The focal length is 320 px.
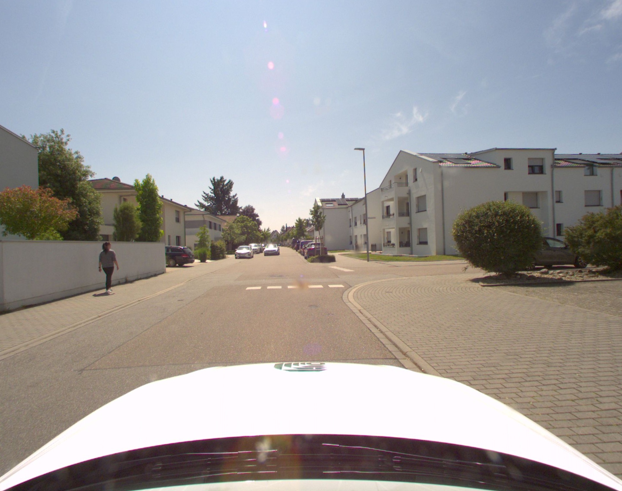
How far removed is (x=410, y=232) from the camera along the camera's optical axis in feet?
101

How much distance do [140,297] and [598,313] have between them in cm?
1105

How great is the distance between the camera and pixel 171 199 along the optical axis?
117ft

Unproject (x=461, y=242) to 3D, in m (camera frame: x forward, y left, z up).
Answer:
(11.23, -5.19, 0.09)

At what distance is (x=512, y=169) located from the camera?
2765cm

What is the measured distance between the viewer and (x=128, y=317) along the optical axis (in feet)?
22.4

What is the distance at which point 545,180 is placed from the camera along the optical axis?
28.2 meters

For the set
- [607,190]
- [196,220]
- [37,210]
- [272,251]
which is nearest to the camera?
[37,210]

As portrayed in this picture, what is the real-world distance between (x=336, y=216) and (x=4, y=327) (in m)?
50.7

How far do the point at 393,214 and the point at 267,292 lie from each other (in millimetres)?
24309

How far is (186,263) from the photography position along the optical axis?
22678 millimetres

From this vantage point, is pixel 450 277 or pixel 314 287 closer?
pixel 314 287

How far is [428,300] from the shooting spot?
7.82 meters

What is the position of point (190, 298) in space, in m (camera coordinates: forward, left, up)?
(9.19, 3.61, -1.55)

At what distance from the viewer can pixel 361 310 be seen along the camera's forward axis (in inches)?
280

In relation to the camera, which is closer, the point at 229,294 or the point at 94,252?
the point at 229,294

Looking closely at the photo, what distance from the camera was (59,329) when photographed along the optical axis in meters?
5.95

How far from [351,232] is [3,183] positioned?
45.5 meters

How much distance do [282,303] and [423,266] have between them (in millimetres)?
11993

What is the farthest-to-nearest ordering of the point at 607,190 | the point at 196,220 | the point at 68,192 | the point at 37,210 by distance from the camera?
the point at 196,220
the point at 607,190
the point at 68,192
the point at 37,210

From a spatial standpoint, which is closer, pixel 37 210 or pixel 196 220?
pixel 37 210

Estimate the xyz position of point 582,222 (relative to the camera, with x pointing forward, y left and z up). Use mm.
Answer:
(11460, -9374, 804)

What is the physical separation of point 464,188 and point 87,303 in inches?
1068
